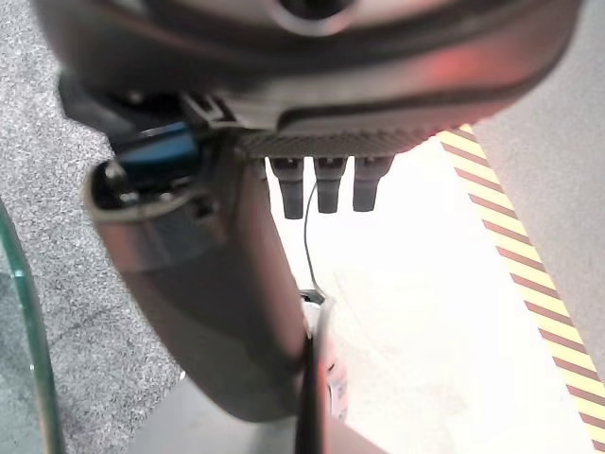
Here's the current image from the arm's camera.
Please identify which of the surface at (319,431) and the surface at (124,393) is nearest the camera.
the surface at (319,431)

How far off is the surface at (393,136) from whoever took this picture?
around 6.0 cm

The surface at (95,29) to the surface at (271,355), how far?
around 8.4 cm

